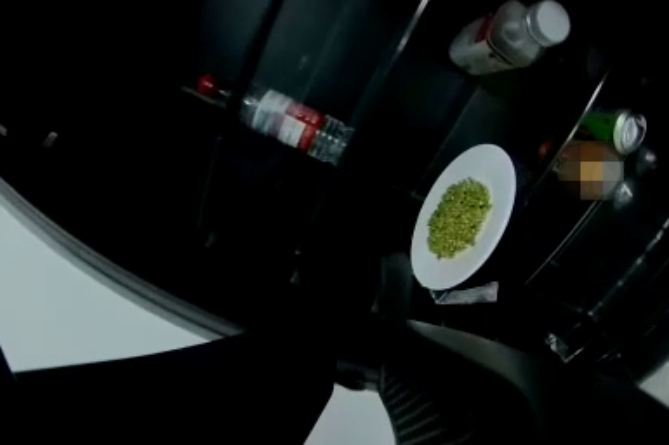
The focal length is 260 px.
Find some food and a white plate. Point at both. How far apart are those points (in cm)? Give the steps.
Food: pixel (461, 214), depth: about 24.5 cm
White plate: pixel (487, 164), depth: about 23.6 cm
Offset in the image plane: about 5.4 cm
Depth offset = 24.5 - 23.6 = 0.9 cm
Distance = sqrt(offset in the image plane^2 + depth offset^2) = sqrt(5.4^2 + 0.9^2) = 5.5 cm
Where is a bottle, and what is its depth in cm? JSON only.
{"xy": [511, 37], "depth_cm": 21.1}
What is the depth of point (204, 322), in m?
0.143
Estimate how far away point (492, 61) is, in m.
0.260
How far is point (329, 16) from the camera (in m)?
0.332
